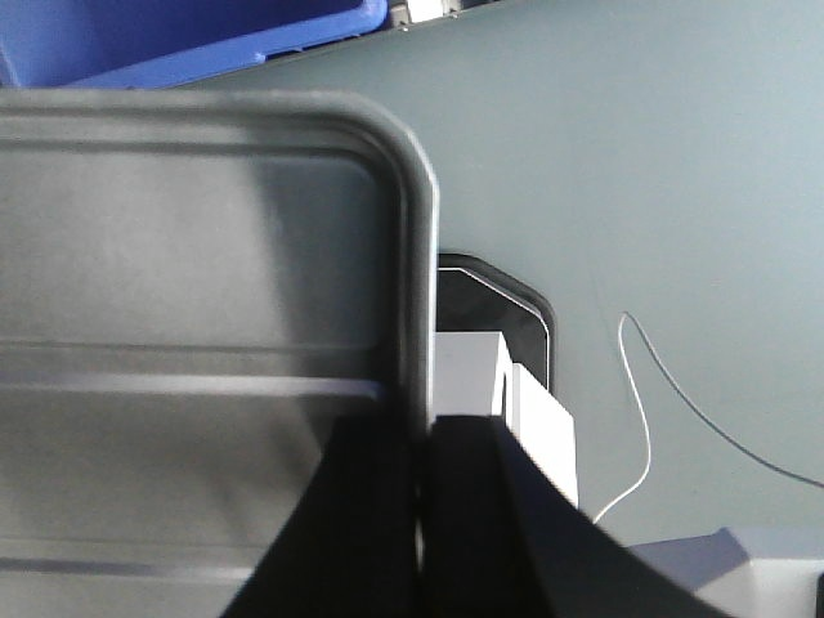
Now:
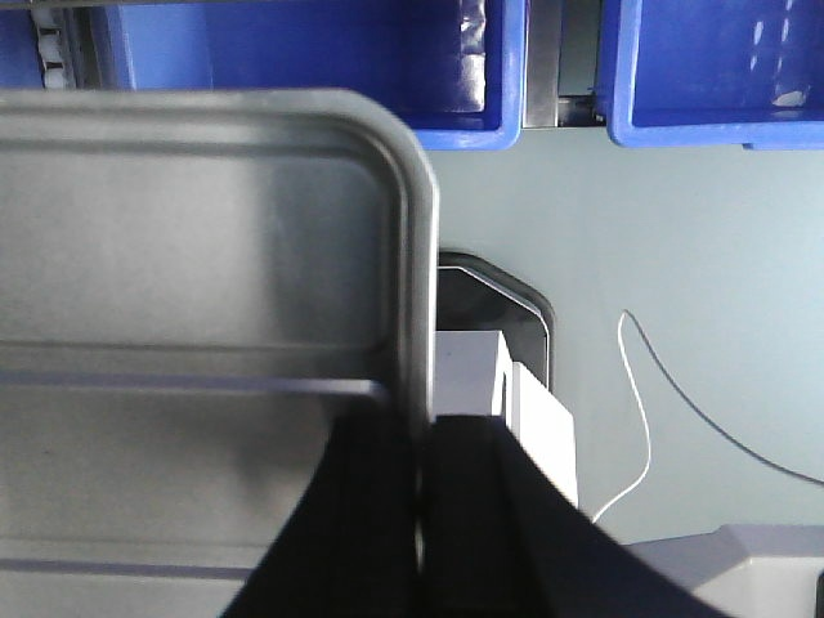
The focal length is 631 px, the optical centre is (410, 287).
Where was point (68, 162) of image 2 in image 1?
moved
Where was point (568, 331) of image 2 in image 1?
[567, 326]
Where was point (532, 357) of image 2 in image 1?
[532, 358]
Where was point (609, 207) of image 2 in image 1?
[607, 201]
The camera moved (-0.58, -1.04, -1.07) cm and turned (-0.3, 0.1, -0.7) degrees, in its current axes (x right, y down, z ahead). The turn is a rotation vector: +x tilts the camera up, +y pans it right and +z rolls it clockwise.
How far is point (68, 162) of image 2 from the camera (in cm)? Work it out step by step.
Same point in image 1: it moved, so can't triangulate
Depth by eye ≈ 11.6 cm
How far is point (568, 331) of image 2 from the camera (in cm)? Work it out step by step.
Same point in image 1: (567, 326)
Lens distortion: small
Without the rotation = (567, 326) rotated by (0.3, -0.1, 0.7) degrees = (565, 325)
Shift in y = 325 − 331 = -6 px, too small to triangulate
Depth by eye ≈ 102.1 cm
